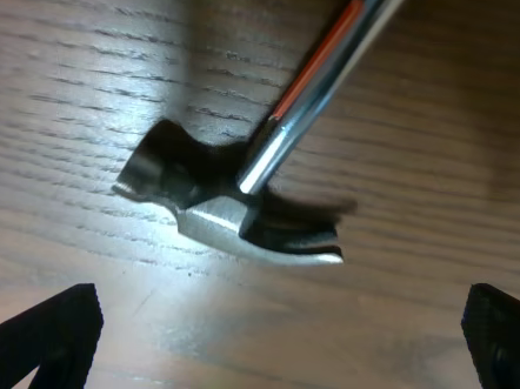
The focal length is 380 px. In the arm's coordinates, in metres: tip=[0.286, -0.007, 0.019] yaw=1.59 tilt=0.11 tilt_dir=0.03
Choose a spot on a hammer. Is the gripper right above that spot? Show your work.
Hammer: at (213, 202)
Spot straight below the gripper: (278, 248)
Offset right in the picture ≈ -0.018 m
Offset up in the picture ≈ 0.017 m
Picture right, in the arm's axes = (cos(yaw), sin(yaw)) = (cos(1.59), sin(1.59)) = (-0.019, 1.000)
Picture up, in the arm's axes = (-sin(yaw), cos(yaw)) = (-1.000, -0.019)
Move = offset right · picture right + offset up · picture up = -0.018 · (-0.019, 1.000) + 0.017 · (-1.000, -0.019) = (-0.017, -0.018) m
Target = tip + move = (0.286, -0.007) + (-0.017, -0.018) = (0.269, -0.025) m
Distance to move = √((-0.017)² + (-0.018)²) = 0.025 m
Lined up (within 0.02 m)? 0.025 ≥ 0.02, so no
